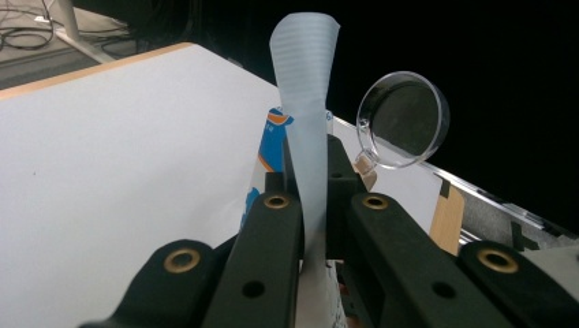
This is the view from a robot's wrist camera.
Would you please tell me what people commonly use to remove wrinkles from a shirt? A clothes iron
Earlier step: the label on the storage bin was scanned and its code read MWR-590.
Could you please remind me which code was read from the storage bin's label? The code read from the storage bin's label was MWR-590.
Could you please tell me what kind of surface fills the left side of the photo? A white tabletop
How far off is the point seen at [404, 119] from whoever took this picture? Close to 25 cm.
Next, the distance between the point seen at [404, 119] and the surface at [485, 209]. Roughly 147 cm in a straight line.
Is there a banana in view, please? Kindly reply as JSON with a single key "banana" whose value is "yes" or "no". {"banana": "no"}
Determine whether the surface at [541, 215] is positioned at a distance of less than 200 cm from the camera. Yep
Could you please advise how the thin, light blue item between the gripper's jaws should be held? Gently, to avoid creasing it
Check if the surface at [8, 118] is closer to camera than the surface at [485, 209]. Yep
